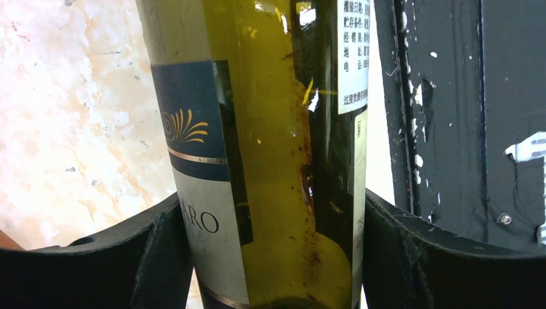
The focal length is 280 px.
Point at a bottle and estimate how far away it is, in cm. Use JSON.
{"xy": [277, 129], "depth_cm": 7.3}
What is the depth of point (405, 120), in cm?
25.5
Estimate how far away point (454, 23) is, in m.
0.234
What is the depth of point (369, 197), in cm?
11.7
